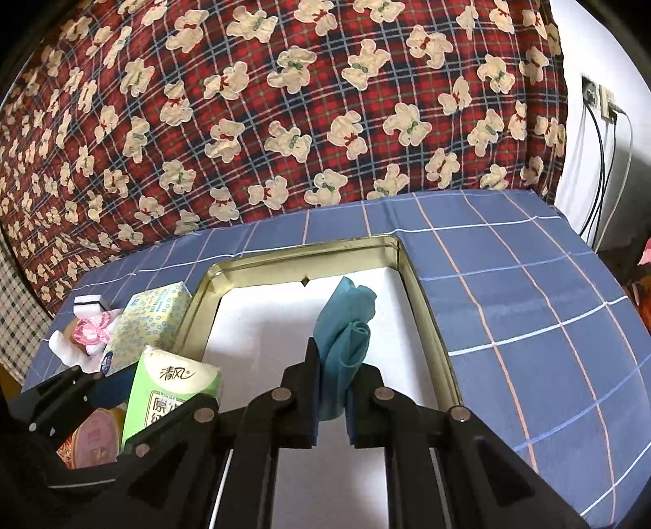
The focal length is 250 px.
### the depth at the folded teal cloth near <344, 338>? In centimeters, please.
9.3 cm.

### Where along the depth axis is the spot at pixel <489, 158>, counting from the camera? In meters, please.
0.335 m.

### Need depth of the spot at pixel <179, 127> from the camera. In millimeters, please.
283 mm.

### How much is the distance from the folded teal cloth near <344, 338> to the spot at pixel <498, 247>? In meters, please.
0.277 m.

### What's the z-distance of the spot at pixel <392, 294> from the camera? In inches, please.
8.9 in.

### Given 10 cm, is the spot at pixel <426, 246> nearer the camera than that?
No.

